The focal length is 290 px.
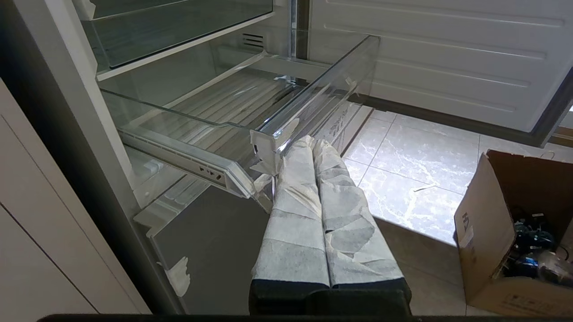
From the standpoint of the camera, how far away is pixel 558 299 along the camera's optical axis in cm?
96.2

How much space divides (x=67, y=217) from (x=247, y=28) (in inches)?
21.94

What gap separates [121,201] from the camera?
1.451 ft

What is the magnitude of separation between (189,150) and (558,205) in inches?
63.05

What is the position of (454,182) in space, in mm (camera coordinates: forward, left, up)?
(1734, -1016, -90)

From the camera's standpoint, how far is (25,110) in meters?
0.339

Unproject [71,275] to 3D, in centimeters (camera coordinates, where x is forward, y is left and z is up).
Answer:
(43.6, 32.1, -16.2)

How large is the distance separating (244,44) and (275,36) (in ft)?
0.266

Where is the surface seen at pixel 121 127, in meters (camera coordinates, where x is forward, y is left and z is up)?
(0.435, 0.246, 0.060)

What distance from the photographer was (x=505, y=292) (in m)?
1.015

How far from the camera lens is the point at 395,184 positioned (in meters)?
1.732

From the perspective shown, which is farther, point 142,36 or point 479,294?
point 479,294

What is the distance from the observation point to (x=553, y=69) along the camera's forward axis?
495 millimetres

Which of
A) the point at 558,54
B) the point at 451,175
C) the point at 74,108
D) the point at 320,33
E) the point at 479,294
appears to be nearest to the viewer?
the point at 74,108

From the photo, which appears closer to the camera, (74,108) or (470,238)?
(74,108)

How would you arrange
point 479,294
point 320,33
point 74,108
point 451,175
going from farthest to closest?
point 451,175, point 479,294, point 320,33, point 74,108

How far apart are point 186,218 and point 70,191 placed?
0.169 metres

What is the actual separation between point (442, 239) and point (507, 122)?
1002mm

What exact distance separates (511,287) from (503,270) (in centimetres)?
6.3

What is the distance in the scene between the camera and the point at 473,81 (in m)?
0.566

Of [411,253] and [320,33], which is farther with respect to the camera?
[411,253]

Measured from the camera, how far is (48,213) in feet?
1.209

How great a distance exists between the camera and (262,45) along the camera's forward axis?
765 millimetres
